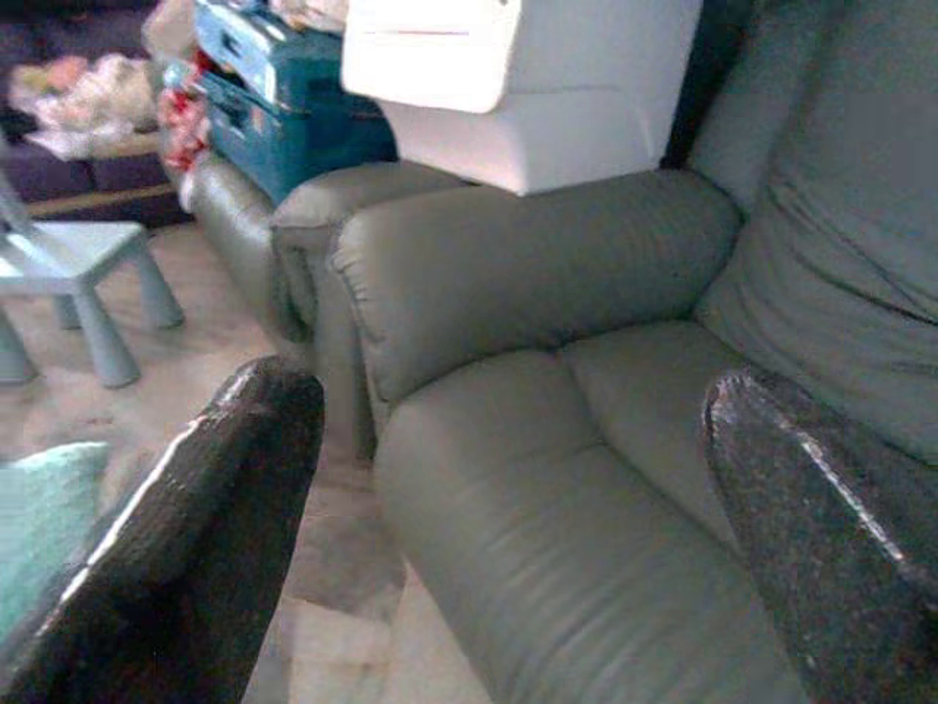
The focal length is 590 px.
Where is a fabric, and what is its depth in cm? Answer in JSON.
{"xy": [578, 587], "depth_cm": 45.9}
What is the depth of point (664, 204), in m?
0.774
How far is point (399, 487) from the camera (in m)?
0.601
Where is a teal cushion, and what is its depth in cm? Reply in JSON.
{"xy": [50, 487], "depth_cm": 60.3}
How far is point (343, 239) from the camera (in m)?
0.682
